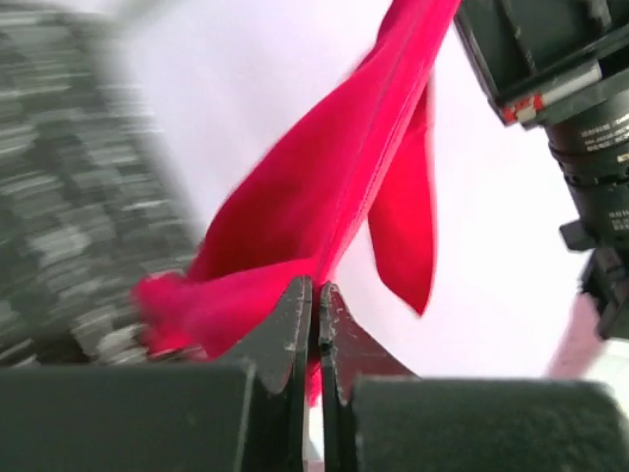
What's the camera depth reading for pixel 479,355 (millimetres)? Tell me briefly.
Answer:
Pixel 479,355 is at a depth of 706mm.
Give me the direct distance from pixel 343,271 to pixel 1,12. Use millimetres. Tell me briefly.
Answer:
Straight-line distance, pixel 343,271 to pixel 1,12: 613mm.
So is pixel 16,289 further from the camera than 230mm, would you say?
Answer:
yes
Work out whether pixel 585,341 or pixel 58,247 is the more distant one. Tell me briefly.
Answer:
Of pixel 585,341 and pixel 58,247, the camera is farther from pixel 58,247.
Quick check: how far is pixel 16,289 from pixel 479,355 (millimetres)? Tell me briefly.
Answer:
The segment joining pixel 16,289 and pixel 479,355 has a length of 624mm.
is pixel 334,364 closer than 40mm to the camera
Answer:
no
